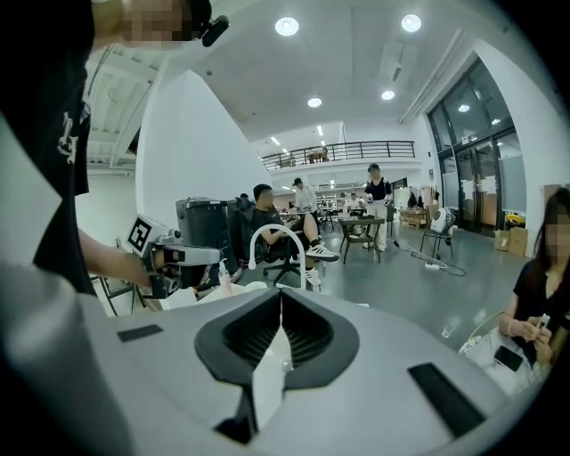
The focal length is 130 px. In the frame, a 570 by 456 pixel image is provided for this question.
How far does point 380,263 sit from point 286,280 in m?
1.428

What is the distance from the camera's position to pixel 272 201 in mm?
1556

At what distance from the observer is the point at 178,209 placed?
1.131 m

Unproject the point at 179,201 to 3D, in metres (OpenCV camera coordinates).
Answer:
(-1.078, -0.238, 1.168)

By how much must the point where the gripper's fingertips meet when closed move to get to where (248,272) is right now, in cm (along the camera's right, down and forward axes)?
(-50.5, 63.1, 174.2)

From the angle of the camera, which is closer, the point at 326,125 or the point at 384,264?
the point at 384,264

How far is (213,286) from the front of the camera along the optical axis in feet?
4.159

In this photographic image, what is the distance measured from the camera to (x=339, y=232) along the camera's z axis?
398.8cm

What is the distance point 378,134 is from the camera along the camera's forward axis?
462.1 cm

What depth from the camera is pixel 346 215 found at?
1.806 m

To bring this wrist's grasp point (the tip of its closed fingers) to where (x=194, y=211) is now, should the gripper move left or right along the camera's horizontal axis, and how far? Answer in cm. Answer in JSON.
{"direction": "left", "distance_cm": 86.0}

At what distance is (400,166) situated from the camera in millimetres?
4381

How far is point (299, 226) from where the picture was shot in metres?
1.408

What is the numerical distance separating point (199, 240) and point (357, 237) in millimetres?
2155

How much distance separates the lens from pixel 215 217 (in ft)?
4.497

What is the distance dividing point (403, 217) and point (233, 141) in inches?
245.35

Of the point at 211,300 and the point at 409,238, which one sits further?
the point at 409,238

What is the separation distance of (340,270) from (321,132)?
766.3cm

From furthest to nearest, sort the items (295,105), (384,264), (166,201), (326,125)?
(326,125) → (295,105) → (384,264) → (166,201)

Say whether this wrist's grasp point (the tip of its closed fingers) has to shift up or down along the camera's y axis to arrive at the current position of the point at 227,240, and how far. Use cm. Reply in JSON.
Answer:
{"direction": "down", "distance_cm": 13.8}

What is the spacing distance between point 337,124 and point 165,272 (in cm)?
827.1

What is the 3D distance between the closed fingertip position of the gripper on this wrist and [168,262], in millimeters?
235

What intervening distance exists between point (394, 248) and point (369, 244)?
0.581 metres

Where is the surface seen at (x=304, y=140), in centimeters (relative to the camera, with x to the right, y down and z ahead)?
(115.6, -494.6, 705.5)

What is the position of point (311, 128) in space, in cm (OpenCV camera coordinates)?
(148.9, -532.3, 643.5)

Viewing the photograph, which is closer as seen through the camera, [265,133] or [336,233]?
[336,233]

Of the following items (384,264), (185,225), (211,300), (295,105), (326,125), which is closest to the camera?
(211,300)
